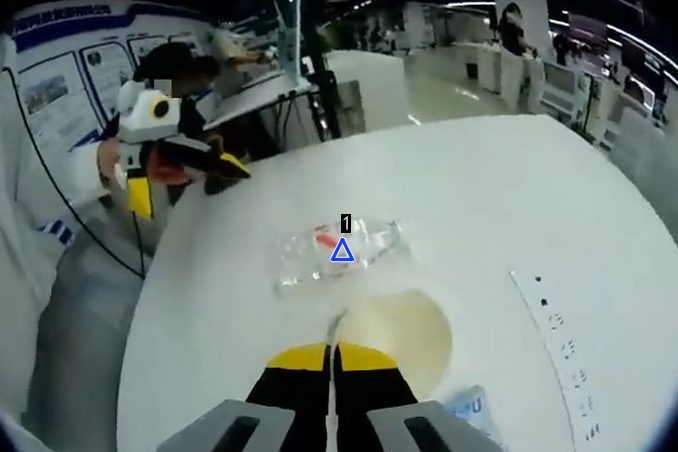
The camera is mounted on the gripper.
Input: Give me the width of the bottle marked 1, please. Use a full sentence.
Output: To grasp the bottle marked 1, the gripper must open about 61 millimetres.
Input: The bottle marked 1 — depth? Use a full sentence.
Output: Relative to the camera, the bottle marked 1 sits at a depth of 268 millimetres.
